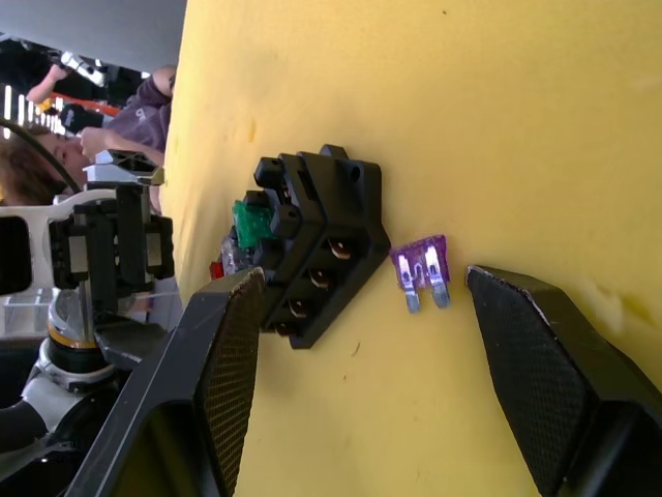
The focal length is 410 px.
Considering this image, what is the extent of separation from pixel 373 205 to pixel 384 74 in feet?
0.140

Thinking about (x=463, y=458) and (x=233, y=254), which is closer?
(x=463, y=458)

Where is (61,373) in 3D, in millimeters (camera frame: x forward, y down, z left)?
(340, 108, 228)

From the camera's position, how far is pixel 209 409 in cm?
6.1

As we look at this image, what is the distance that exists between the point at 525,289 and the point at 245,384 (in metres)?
0.059

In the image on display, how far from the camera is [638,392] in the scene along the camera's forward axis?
2.34 inches

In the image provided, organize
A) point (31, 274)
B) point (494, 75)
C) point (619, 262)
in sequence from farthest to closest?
point (31, 274), point (494, 75), point (619, 262)

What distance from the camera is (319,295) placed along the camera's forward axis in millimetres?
140

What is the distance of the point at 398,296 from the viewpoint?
12.0cm

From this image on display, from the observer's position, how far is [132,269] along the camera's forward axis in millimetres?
219

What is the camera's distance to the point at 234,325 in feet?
0.245

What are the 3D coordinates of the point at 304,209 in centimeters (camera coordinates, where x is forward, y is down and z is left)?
(11.8, -1.0, 0.8)

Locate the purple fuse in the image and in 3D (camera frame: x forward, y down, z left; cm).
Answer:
(422, 266), at (10.9, 0.6, -2.4)

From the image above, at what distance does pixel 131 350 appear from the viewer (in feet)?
0.579

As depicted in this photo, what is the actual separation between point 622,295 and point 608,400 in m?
0.020

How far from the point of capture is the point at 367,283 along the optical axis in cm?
13.3

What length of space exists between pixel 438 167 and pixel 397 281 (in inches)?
1.34

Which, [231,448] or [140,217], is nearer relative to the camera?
[231,448]
